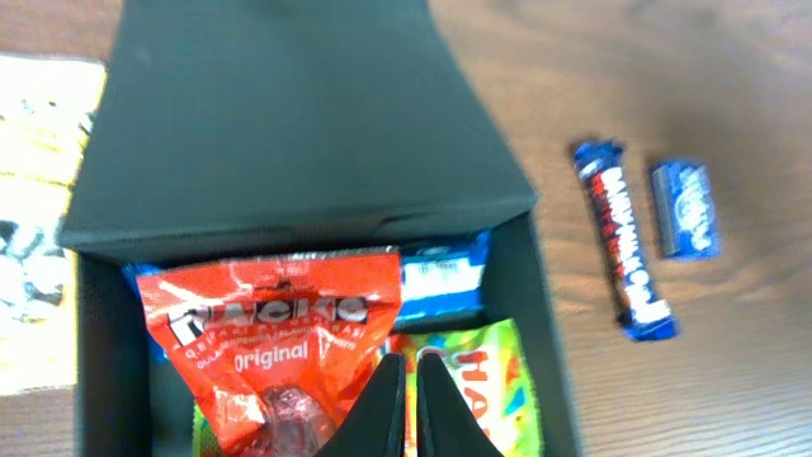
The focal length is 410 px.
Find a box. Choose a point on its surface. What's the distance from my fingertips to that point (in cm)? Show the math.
Where the fingertips would meet: at (404, 375), depth ≈ 9.5 cm
Box: at (297, 135), depth ≈ 19.8 cm
Forward = object depth - fingertip depth = 19.8 - 9.5 = 10.3 cm
Right of the fingertips ≈ -5.2 cm
Down from the fingertips ≈ -7.9 cm
Straight-line distance = sqrt(forward^2 + right^2 + down^2) = sqrt(10.3^2 + (-5.2)^2 + (-7.9)^2) = 14.0 cm
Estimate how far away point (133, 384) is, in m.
0.185
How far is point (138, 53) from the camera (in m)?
0.216
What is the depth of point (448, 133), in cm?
21.8
